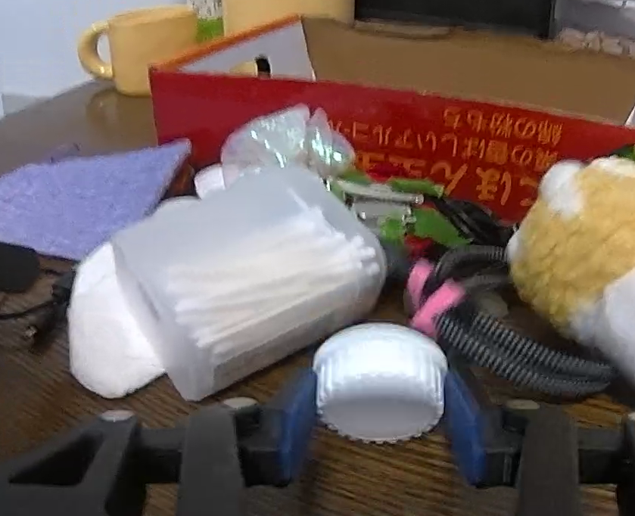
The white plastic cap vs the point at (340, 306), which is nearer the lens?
white plastic cap
